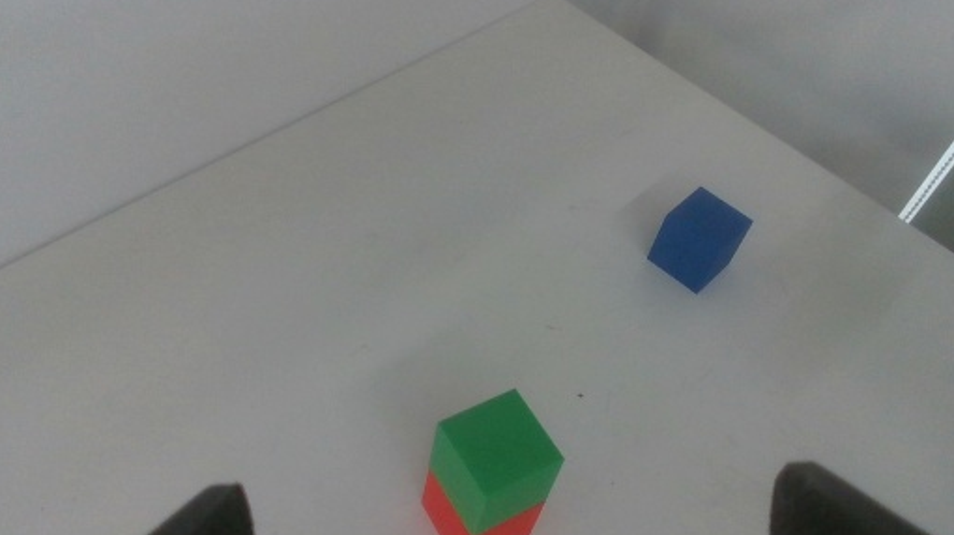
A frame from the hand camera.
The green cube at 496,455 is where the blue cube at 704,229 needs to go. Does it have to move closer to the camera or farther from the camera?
closer
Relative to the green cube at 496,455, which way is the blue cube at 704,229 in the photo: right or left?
right
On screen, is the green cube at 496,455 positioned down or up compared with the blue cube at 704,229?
down
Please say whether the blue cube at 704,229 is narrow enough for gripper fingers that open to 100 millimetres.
yes
